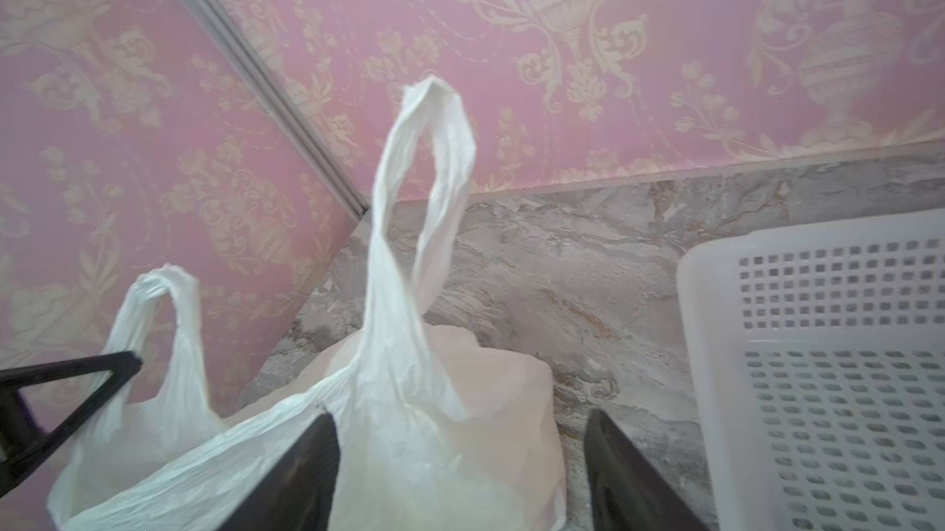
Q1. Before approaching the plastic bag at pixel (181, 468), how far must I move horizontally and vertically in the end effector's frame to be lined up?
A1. Left by 16.8 cm, down by 14.2 cm

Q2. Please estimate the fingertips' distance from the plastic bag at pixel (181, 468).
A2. ~23.3 cm

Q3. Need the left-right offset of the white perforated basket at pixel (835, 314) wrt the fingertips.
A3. Right by 33.6 cm

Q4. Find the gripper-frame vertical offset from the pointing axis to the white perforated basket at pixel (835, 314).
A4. Down by 13.0 cm

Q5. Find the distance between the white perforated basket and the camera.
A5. ~32.7 cm

